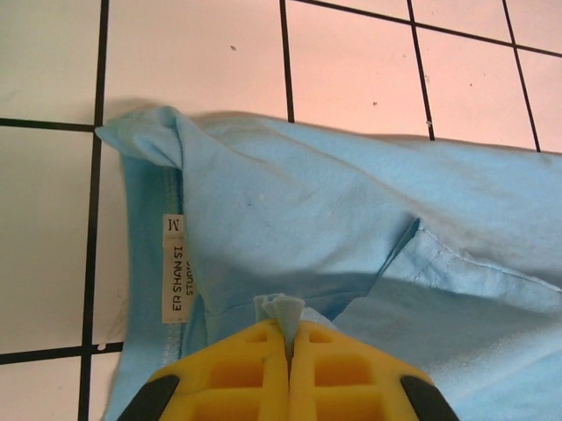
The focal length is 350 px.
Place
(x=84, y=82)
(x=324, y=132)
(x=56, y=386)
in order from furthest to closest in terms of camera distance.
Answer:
(x=324, y=132)
(x=84, y=82)
(x=56, y=386)

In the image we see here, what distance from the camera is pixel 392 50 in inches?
9.26

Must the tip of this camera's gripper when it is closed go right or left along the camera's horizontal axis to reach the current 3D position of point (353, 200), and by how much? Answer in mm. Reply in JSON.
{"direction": "right", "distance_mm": 39}

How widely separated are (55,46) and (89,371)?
15.2 centimetres

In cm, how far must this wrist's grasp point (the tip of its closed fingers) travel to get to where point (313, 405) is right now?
3.8

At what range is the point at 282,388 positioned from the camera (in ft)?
0.20

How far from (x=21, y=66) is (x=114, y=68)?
4.0cm

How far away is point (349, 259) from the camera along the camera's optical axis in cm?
18.4

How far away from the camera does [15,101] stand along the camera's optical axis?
0.16 meters

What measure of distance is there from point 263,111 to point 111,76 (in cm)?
7.9

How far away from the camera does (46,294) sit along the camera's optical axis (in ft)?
0.47

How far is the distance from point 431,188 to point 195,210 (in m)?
0.15

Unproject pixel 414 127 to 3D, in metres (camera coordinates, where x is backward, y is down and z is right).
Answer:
(-0.226, -0.056, 0.088)

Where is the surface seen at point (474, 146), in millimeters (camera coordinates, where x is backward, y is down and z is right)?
(-236, -45, 134)

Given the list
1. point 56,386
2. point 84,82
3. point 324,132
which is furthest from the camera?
point 324,132

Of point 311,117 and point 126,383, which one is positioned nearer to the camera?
point 126,383

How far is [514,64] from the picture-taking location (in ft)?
0.90

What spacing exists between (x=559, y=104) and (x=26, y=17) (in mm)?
368

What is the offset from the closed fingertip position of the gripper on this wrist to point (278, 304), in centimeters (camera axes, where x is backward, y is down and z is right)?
(0.2, -1.0, -0.2)

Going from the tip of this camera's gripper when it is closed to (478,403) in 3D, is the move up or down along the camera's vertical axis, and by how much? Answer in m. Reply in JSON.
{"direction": "down", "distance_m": 0.077}

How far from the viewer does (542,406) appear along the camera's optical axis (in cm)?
21.7

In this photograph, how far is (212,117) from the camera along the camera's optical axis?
18.4 centimetres

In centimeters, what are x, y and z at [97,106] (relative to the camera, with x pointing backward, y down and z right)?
(-16.7, -5.1, -8.8)

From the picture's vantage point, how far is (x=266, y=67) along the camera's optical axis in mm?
201

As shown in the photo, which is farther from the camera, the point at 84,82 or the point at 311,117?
the point at 311,117

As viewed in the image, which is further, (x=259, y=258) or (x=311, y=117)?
(x=311, y=117)

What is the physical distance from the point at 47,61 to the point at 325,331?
178 mm
